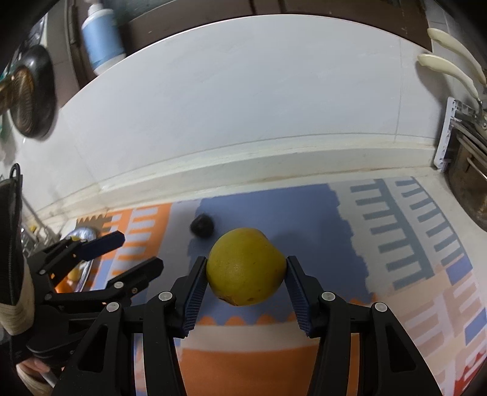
<question>Does the dark fruit located at (201, 225) measure wider than 4.2 cm? Write 1 for yes and 0 for no.</question>
<answer>0</answer>
<question>Look at the dark fruit located at (201, 225). Is the large yellow fruit located at (246, 266) closer to the camera than that, or farther?</question>
<answer>Closer</answer>
